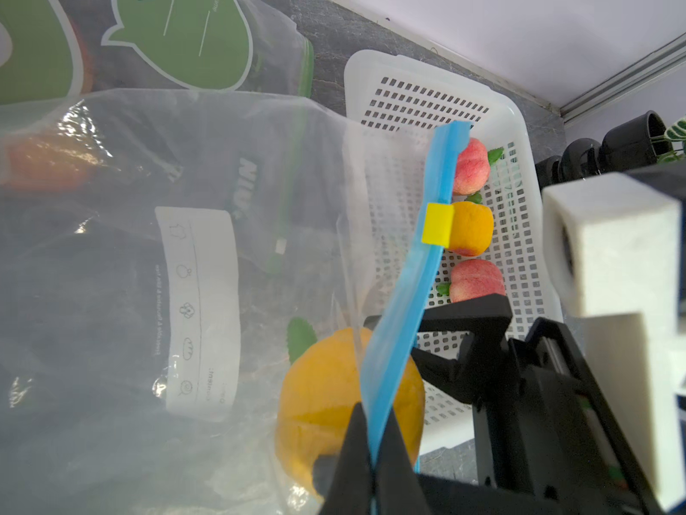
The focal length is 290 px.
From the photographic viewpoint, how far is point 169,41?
24.5 centimetres

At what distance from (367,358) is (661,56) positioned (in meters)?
0.789

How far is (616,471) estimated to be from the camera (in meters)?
0.078

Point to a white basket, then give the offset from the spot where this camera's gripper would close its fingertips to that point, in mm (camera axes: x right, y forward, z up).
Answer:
[395,64], offset (46, 189, 231)

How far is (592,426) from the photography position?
0.086 meters

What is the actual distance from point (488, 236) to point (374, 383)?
32.5 cm

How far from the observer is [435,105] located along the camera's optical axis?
33.8cm

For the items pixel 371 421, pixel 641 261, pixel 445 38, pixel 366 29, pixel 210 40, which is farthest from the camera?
pixel 445 38

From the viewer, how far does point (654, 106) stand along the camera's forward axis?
1.635 feet

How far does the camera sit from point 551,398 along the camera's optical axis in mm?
93

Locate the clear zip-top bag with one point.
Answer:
(127, 268)

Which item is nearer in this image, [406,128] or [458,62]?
[406,128]

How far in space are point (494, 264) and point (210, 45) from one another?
395mm

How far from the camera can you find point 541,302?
340 mm

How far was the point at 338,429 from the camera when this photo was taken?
101mm

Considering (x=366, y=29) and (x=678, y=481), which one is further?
(x=366, y=29)

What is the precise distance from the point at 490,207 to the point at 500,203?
14 millimetres

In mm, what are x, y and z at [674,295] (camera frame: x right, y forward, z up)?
(76, 60, -8)

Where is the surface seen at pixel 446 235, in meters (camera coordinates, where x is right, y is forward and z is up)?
(0.032, 0.086, 0.006)
